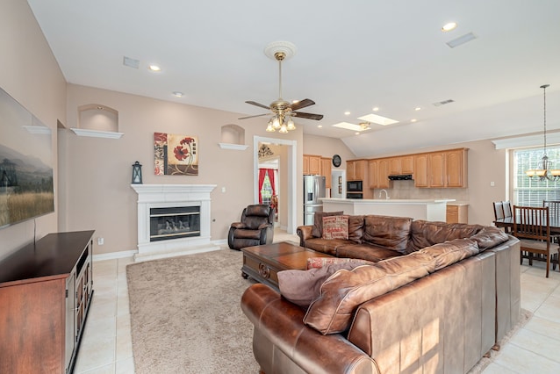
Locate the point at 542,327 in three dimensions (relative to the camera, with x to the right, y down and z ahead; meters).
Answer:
(2.37, 1.27, 2.34)

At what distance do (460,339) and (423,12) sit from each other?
283 cm

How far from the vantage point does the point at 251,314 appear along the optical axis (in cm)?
149

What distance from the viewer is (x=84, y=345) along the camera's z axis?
2.12 meters

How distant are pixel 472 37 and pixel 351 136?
18.4 ft

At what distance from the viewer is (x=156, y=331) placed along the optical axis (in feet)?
7.54

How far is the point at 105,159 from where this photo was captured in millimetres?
4632

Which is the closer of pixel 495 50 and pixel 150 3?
pixel 150 3

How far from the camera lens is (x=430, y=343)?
1.35 metres

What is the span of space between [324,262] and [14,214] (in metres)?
2.20

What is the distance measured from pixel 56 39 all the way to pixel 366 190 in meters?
8.34

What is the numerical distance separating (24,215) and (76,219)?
9.14 feet

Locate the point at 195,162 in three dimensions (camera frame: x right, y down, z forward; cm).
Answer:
(-178, -51, 543)

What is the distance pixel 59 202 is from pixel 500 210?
7.55m

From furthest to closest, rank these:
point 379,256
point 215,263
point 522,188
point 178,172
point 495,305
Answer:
point 522,188, point 178,172, point 215,263, point 379,256, point 495,305

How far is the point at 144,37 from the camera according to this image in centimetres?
299

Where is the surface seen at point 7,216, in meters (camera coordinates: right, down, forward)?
(-1.83, 0.20, 1.74)

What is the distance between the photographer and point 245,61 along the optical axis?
3.54 meters

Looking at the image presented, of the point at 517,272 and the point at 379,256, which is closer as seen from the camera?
the point at 517,272

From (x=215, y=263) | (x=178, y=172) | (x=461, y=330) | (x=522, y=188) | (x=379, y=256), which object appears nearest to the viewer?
(x=461, y=330)

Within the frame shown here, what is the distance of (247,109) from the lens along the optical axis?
5692 mm

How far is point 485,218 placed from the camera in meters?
6.57

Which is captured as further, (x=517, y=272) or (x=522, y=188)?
(x=522, y=188)
